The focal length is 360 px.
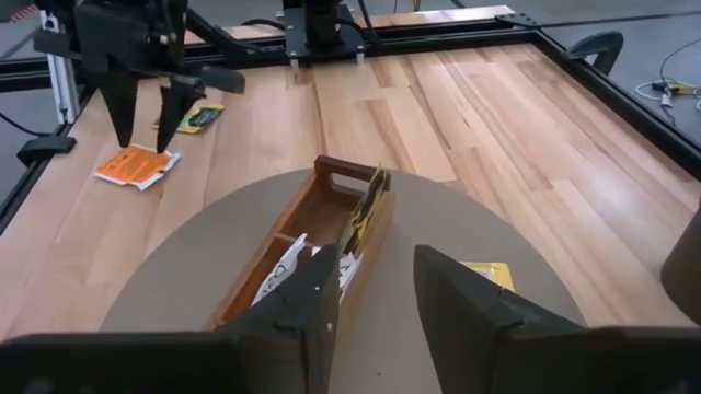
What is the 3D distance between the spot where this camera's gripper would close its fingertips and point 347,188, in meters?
0.218

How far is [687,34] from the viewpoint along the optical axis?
259.9 centimetres

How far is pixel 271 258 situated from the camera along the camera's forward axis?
0.879 ft

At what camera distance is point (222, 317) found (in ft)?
0.763

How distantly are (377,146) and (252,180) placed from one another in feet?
0.499

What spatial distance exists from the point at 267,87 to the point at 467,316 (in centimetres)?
51.9

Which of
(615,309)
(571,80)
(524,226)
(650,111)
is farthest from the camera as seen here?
(571,80)

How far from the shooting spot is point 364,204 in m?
0.268

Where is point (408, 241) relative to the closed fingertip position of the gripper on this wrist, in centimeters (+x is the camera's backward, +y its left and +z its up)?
(-22.0, -4.5, -2.1)

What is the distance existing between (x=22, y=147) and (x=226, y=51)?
11.71 inches

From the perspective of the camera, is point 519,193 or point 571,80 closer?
point 519,193

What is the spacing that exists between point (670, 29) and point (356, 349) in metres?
3.719

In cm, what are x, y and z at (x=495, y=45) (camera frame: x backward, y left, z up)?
(-61.1, -25.7, 26.6)

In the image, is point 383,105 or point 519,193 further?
point 383,105

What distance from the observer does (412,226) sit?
1.120 feet

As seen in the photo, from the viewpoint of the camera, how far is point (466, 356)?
73 mm

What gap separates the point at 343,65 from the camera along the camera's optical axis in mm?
573

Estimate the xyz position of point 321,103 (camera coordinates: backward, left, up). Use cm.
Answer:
(-49.9, 3.6, 13.4)

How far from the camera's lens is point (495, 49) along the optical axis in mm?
600

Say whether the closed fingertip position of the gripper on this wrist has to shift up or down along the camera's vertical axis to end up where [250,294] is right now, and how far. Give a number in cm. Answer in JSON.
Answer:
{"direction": "down", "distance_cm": 5.0}

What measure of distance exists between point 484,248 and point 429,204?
0.069 metres

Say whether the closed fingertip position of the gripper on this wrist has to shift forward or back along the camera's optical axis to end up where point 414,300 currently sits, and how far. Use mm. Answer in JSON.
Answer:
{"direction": "forward", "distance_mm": 179}

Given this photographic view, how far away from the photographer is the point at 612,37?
0.536 metres

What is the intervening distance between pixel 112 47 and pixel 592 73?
1.951ft

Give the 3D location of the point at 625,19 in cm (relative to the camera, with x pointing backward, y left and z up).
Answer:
(-283.6, -224.4, 144.7)

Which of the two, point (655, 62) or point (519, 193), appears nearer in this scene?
point (519, 193)

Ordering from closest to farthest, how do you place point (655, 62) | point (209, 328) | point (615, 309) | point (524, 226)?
point (209, 328) → point (615, 309) → point (524, 226) → point (655, 62)
